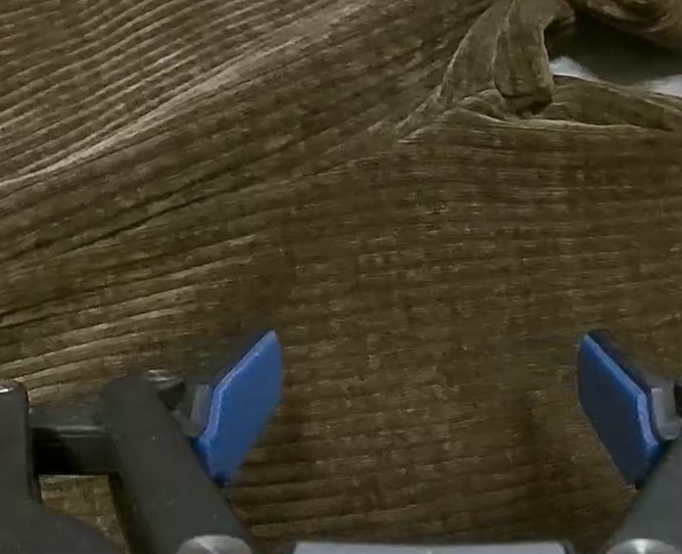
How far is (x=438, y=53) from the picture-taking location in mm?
266

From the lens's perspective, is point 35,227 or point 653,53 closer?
point 35,227

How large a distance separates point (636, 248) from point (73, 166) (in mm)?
200

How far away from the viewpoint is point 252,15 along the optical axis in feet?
0.912

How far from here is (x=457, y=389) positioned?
239 millimetres

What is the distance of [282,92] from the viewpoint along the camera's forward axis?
252mm

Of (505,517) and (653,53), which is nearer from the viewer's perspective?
(505,517)

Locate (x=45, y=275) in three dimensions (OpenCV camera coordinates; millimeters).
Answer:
(-97, 2, 230)

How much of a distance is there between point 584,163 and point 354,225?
8.8 centimetres

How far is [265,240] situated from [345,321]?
38 millimetres

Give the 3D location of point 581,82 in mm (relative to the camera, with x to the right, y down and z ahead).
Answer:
(92, -74, 267)

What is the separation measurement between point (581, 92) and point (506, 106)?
0.108ft

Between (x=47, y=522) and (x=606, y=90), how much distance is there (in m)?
0.256

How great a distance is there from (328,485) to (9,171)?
15.8 cm

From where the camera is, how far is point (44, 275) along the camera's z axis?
0.230m

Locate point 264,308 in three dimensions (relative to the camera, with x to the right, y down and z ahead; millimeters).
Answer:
(-25, 11, 240)

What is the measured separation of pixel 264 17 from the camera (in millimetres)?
278

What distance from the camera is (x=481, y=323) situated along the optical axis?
245 mm

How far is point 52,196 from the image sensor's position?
0.762ft

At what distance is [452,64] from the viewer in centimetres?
26.4
